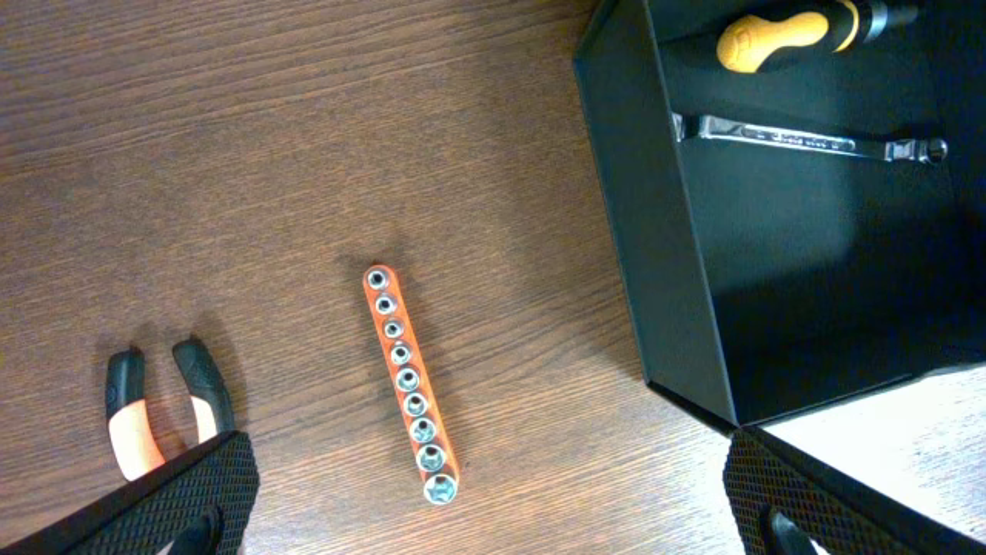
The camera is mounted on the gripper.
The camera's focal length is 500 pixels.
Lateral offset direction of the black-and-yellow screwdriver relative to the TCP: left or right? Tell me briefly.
The black-and-yellow screwdriver lies to the gripper's right.
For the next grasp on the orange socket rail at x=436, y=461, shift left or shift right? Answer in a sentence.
Relative to the end effector, the orange socket rail falls on the left.
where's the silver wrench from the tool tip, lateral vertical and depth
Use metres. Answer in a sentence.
Your fingertips get to the silver wrench if you move the hand 0.239 meters to the right, 0.014 meters up and 0.207 meters forward.
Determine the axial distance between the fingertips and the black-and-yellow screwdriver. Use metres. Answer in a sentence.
In the gripper's forward direction, the gap from the tips to the black-and-yellow screwdriver measures 0.198 meters.
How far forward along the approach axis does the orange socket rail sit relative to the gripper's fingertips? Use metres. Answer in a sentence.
The remaining forward travel before the fingers are even with the orange socket rail is 0.107 meters.
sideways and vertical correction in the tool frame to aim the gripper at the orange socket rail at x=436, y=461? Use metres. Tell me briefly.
Go 0.027 meters to the left and 0.113 meters down.
